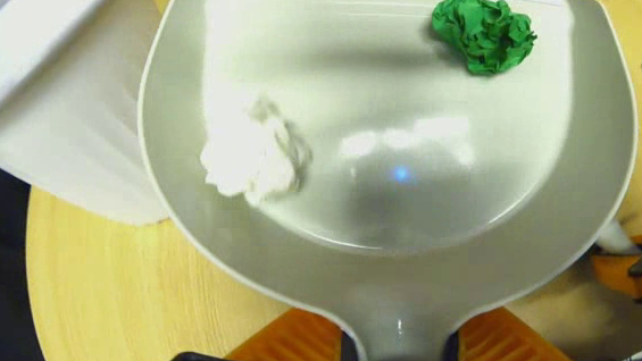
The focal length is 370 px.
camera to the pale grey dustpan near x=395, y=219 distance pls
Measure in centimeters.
16 centimeters

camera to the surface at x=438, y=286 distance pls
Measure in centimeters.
13 centimeters

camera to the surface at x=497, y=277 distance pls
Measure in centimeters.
12 centimeters

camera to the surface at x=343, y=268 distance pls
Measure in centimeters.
15 centimeters

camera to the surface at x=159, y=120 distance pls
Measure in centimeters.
14 centimeters

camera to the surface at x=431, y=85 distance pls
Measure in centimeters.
16 centimeters

